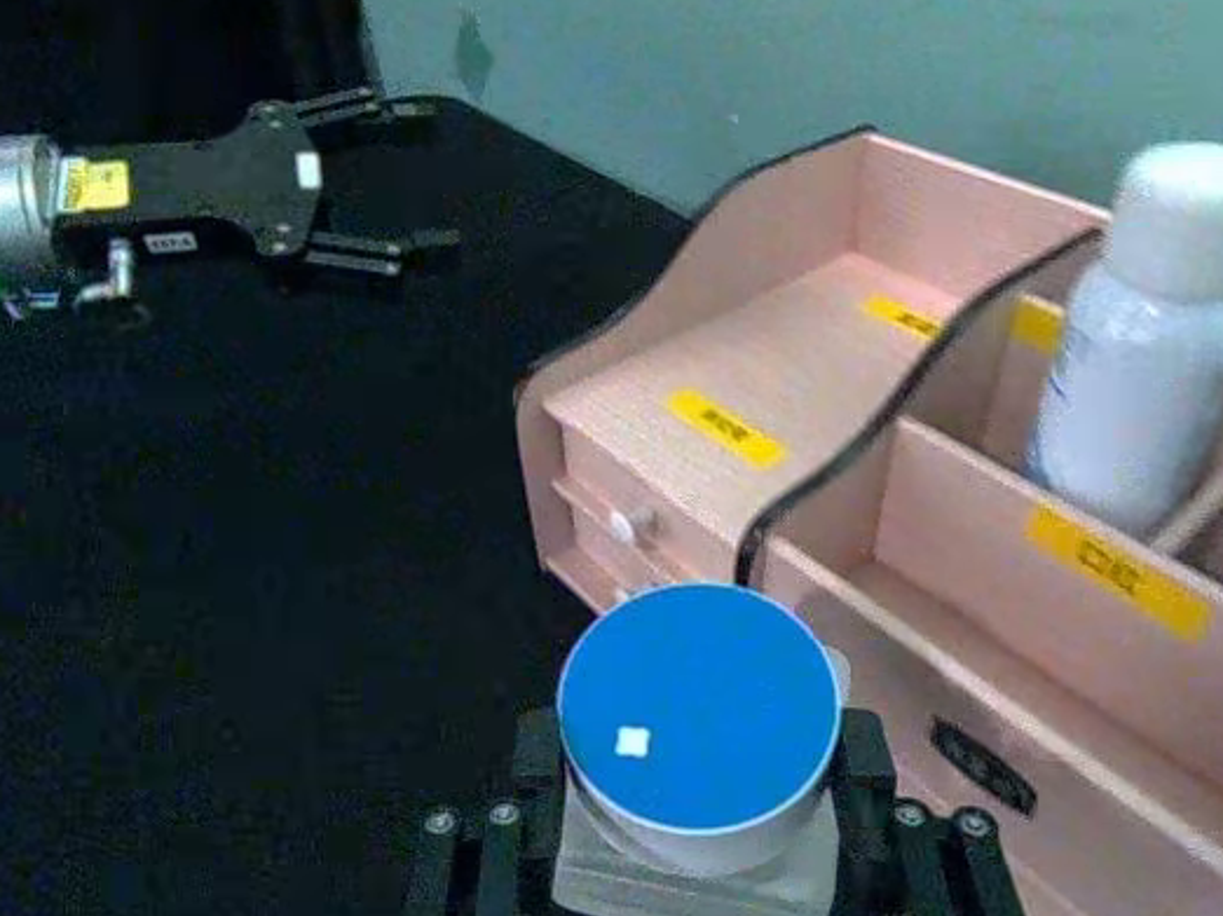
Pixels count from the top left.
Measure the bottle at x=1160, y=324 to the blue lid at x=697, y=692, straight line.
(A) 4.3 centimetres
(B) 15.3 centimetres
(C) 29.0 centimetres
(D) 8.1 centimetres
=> B
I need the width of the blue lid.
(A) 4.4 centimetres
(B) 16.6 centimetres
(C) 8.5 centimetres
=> A
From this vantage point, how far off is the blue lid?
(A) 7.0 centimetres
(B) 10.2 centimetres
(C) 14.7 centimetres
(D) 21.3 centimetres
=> C
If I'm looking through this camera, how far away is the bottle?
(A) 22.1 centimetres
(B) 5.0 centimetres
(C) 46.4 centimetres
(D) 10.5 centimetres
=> A
